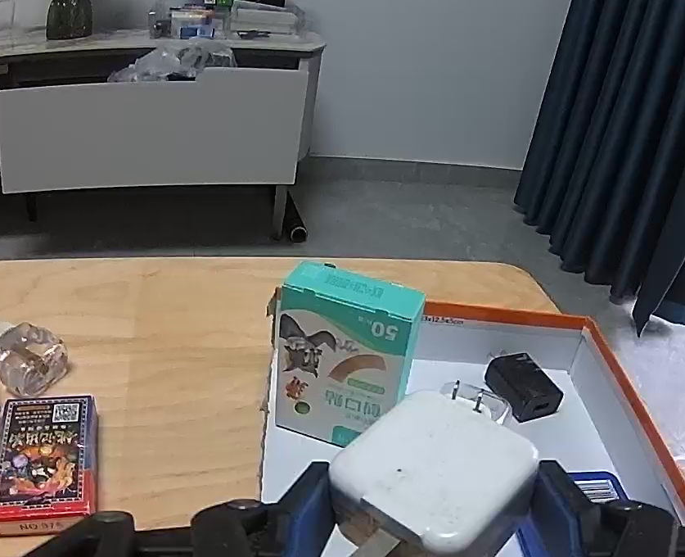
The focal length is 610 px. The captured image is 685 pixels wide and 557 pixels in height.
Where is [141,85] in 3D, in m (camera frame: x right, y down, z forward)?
(-0.376, -0.357, 1.051)

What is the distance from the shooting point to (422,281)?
543mm

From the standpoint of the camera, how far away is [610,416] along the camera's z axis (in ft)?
1.216

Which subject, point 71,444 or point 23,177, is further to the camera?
point 23,177

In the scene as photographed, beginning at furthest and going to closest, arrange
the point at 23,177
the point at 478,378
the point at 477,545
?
1. the point at 23,177
2. the point at 478,378
3. the point at 477,545

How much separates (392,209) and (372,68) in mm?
394

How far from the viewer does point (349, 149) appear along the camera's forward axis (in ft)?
5.681

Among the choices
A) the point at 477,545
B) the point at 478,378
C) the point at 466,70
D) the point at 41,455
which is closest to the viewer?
the point at 477,545

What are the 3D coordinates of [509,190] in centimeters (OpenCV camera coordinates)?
(52.2, -28.5, 187.9)

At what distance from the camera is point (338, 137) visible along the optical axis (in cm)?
170.3

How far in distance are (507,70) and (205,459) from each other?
1592 mm

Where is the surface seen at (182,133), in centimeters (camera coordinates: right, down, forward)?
(-31.1, -27.8, 112.2)

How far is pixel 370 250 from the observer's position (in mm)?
1435

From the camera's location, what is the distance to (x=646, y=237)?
1257 mm

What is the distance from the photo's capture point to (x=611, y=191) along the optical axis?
1.367 metres

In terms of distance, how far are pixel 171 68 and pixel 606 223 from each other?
3.372ft

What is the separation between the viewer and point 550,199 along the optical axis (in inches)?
62.67

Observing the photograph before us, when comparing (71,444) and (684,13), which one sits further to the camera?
(684,13)

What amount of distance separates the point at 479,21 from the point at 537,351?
1388 mm

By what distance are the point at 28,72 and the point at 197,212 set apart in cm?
56.4

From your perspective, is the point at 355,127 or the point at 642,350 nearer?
the point at 642,350

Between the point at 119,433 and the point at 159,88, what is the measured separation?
2.853ft

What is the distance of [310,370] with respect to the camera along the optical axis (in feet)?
1.077
